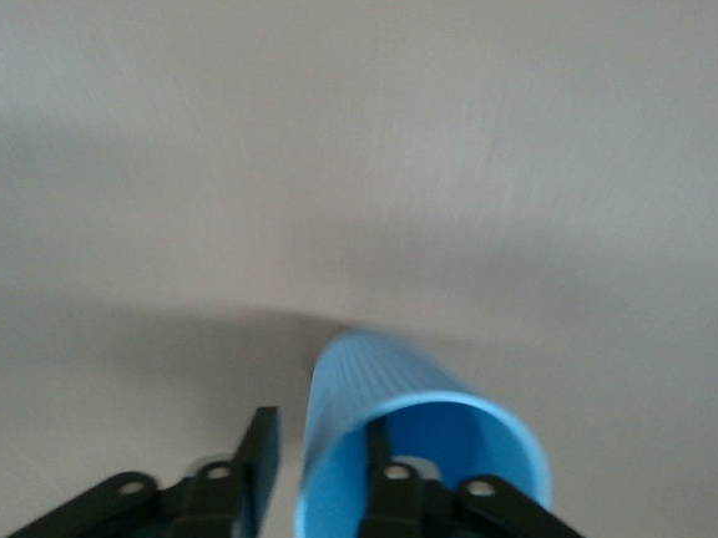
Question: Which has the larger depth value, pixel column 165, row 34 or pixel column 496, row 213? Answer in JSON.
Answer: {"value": "pixel column 496, row 213"}

